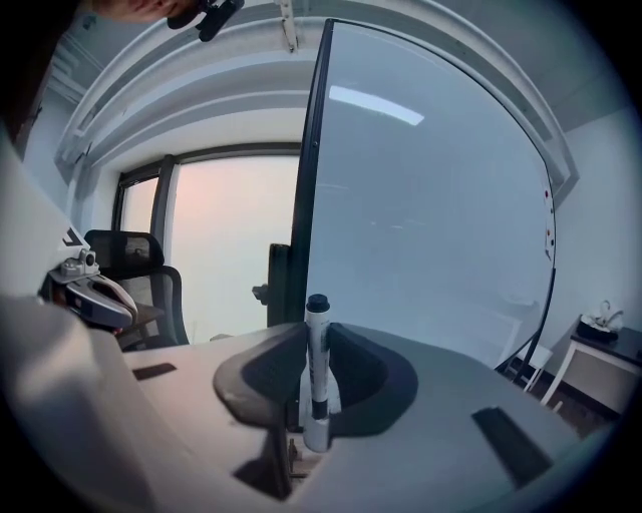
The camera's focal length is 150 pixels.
| the whiteboard located at column 431, row 201 distance from lens | 165 millimetres |
| the spot at pixel column 418, row 193-the marker located at column 318, row 332 closer to camera | the marker located at column 318, row 332 |
| lens-to-spot at pixel column 348, row 182 distance | 157 millimetres |
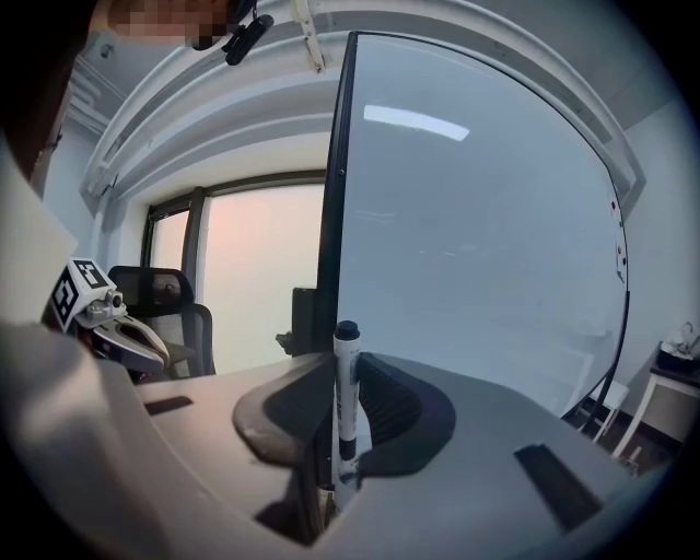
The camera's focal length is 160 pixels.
| the spot at pixel column 233, row 154 distance from lens | 667 millimetres |
| the spot at pixel column 342, row 293-the spot at pixel column 222, row 190 closer to camera | the spot at pixel column 342, row 293 |
| lens-to-spot at pixel column 263, row 324 distance | 942 millimetres |
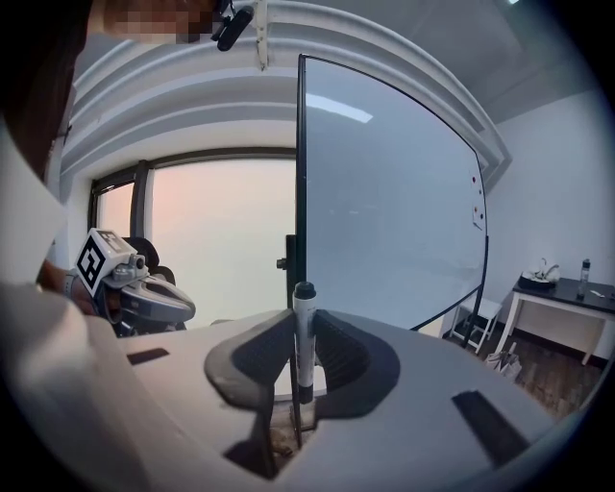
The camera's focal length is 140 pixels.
| the large whiteboard located at column 384, row 192 distance from lens | 334 millimetres |
| the black cap located at column 305, row 289-the spot at pixel column 346, row 110 closer to camera | the black cap located at column 305, row 289 |
| lens-to-spot at pixel column 370, row 203 distance | 324 millimetres |
